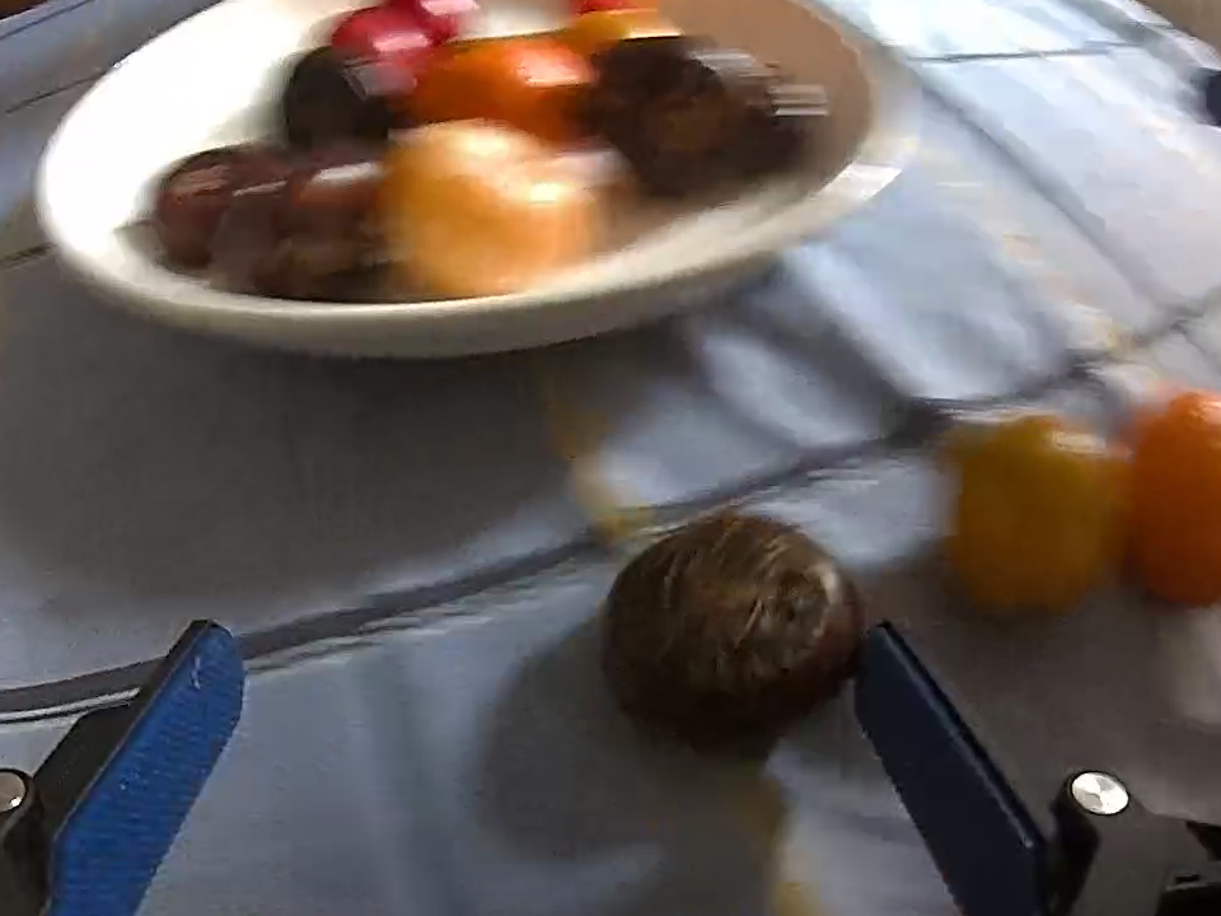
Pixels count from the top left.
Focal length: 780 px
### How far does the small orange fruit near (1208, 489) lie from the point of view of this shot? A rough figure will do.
approximately 107 millimeters

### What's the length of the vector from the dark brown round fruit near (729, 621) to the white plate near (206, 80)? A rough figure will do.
approximately 261 millimeters

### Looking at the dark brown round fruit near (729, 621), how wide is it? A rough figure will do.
approximately 41 millimeters

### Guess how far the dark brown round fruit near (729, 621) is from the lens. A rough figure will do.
approximately 112 millimeters

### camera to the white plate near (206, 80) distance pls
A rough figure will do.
approximately 253 millimeters

